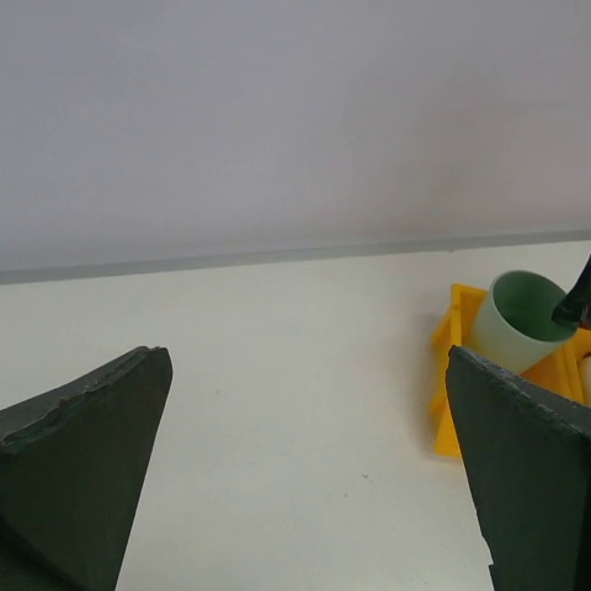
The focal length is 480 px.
Say whether the cup located at (x=515, y=333) is less than 25 inches from the pincer tips. Yes or no?
Answer: yes
